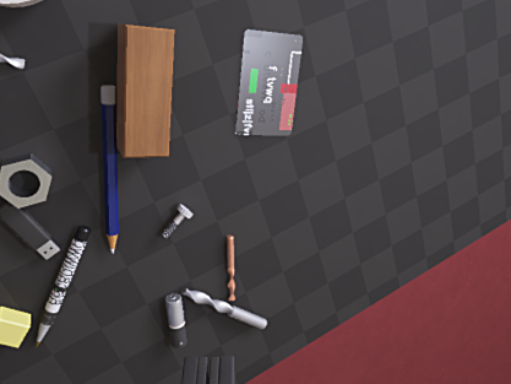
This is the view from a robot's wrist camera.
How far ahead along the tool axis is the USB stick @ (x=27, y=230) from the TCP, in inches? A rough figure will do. That'd be 8 inches.
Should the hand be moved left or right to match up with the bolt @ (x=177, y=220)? Left, as far as I can tell.
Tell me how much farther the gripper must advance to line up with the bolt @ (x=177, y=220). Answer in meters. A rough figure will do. About 0.24 meters.
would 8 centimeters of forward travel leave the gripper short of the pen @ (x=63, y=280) yes
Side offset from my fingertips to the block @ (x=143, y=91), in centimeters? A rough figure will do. Maybe 6 centimeters left.
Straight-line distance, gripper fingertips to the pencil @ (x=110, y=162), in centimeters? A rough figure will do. 24 centimeters away.
